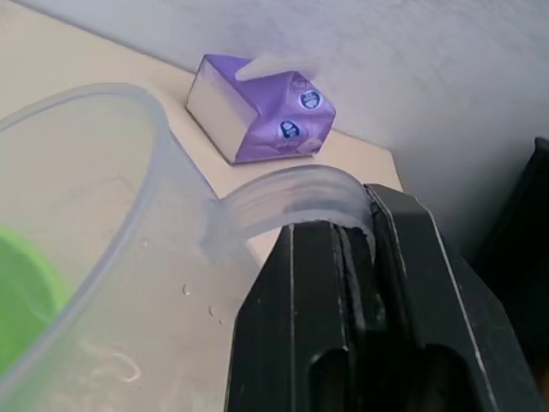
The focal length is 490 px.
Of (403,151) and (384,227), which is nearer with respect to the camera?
(384,227)

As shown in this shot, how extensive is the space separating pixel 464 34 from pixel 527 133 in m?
0.224

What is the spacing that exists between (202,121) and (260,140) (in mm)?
74

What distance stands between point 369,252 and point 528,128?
0.815m

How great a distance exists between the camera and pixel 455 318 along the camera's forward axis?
5.9 centimetres

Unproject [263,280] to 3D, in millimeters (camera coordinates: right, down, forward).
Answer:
(-1, 10, 66)

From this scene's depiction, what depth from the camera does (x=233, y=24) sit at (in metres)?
0.606

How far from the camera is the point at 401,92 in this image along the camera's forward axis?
0.704 metres

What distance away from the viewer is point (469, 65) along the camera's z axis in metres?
0.691

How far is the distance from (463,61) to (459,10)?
7.5 cm

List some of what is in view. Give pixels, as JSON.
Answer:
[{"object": "clear cup", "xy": [56, 310]}, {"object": "table", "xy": [69, 61]}]

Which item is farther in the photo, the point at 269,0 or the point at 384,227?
the point at 269,0

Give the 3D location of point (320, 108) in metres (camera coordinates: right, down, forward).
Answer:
(0.055, -0.114, 0.579)

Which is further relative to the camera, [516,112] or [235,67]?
[516,112]

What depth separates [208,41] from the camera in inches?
24.17

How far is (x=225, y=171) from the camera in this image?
519 mm

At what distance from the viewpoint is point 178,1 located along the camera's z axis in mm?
579

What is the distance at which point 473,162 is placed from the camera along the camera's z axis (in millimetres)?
796
